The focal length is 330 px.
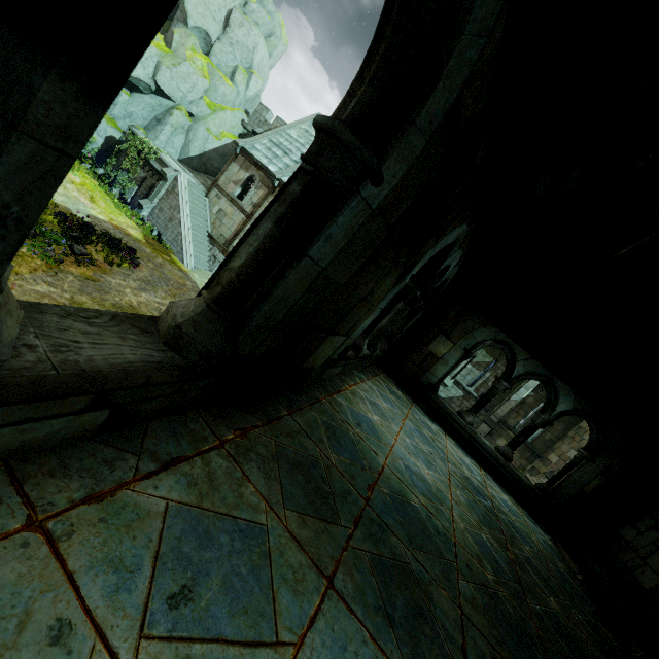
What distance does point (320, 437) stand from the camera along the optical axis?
270cm

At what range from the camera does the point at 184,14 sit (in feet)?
79.5

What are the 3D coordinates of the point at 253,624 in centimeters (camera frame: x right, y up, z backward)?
(-27, -106, -118)

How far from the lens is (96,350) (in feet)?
3.76

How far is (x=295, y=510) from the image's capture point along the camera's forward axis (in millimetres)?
1804

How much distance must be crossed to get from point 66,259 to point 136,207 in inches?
463

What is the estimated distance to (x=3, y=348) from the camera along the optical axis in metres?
0.75

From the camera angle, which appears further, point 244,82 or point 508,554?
point 244,82

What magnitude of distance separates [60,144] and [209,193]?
25053 mm

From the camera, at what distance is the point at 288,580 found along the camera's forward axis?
1.43 meters

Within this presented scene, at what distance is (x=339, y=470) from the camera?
98.0 inches

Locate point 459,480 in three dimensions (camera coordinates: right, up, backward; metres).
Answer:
(1.84, -2.14, -4.66)

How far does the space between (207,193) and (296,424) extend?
2399 centimetres

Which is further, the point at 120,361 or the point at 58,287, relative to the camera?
the point at 58,287

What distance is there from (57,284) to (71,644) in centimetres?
1245

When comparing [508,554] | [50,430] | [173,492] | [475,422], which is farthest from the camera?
[475,422]

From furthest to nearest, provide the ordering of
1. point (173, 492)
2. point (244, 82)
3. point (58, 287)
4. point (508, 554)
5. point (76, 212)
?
point (244, 82)
point (76, 212)
point (58, 287)
point (508, 554)
point (173, 492)

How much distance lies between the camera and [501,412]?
2025cm

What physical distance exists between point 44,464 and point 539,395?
23668mm

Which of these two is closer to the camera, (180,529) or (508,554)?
(180,529)

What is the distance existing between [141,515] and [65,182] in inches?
831

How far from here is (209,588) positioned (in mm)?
1175

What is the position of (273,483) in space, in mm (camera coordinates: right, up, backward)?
(-315, -865, -1851)
